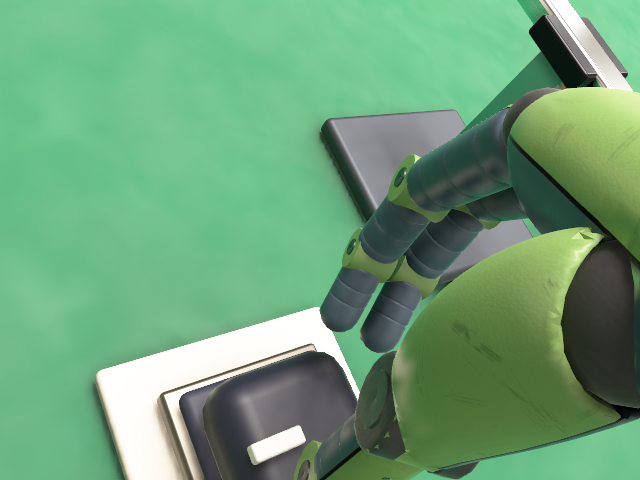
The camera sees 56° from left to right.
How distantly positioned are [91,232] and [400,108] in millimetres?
220

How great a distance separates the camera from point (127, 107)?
29.7 centimetres

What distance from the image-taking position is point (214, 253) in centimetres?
27.8

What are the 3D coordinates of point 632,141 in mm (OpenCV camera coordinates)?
(44, -14, 85)

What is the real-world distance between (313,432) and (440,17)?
0.374 metres

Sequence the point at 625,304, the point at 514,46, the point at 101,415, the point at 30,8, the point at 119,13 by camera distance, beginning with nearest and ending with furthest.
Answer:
the point at 625,304, the point at 101,415, the point at 30,8, the point at 119,13, the point at 514,46

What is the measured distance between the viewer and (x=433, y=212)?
17.4cm

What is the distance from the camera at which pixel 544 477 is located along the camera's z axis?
299 mm

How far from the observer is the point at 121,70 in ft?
1.006

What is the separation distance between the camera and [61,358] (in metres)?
0.226

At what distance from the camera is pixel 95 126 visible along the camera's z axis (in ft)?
0.929

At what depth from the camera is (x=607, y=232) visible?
0.262ft

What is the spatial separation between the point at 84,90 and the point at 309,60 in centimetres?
14.3

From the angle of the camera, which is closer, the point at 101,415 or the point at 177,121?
the point at 101,415

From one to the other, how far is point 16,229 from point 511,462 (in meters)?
0.248

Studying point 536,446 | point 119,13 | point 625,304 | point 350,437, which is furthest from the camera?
point 119,13

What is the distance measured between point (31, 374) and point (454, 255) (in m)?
0.156

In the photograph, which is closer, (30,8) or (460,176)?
(460,176)

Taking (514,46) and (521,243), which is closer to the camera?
(521,243)

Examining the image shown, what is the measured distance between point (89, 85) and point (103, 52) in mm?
25

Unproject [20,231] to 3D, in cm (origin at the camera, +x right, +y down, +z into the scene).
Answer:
(-12.0, -0.3, 24.3)

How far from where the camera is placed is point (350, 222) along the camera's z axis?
325mm

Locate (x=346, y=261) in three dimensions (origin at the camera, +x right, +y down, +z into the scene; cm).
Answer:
(0.9, 0.7, 19.9)
